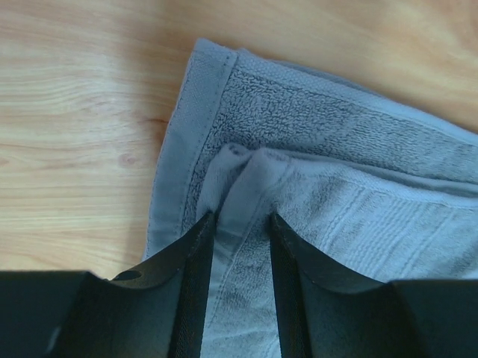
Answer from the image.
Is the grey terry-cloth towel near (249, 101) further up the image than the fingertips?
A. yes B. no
A

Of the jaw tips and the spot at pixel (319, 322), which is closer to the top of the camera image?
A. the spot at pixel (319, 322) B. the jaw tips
B

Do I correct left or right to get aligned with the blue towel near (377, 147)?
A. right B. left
A

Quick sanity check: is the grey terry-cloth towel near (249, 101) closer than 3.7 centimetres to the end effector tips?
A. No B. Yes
A

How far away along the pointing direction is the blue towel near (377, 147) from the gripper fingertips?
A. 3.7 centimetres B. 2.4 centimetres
B

